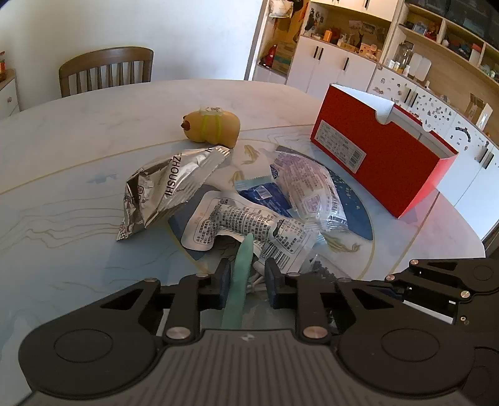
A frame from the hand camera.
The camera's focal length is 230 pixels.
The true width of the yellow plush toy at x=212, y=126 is 0.05 meters.
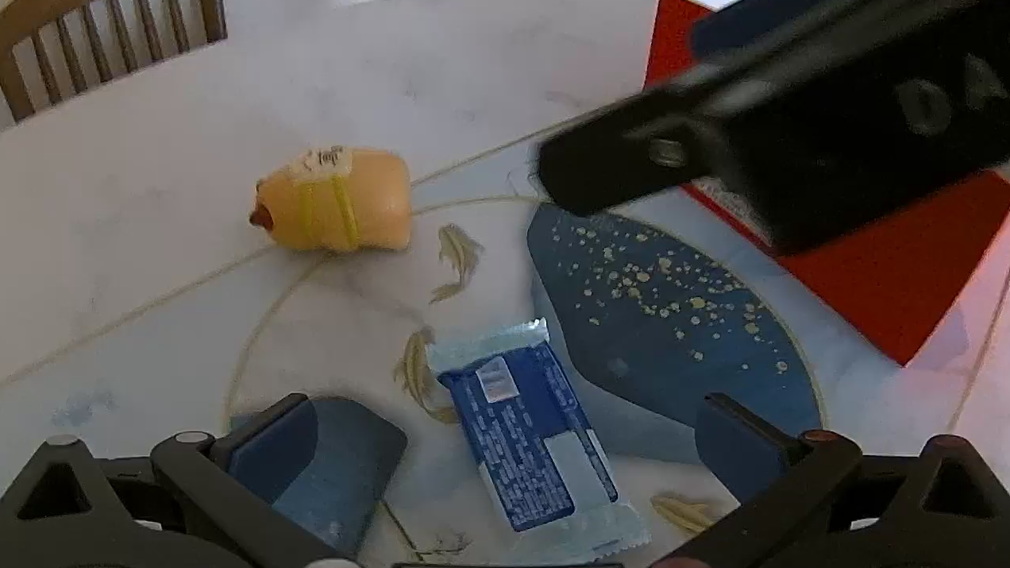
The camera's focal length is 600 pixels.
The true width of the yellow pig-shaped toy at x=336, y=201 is 0.05 meters.
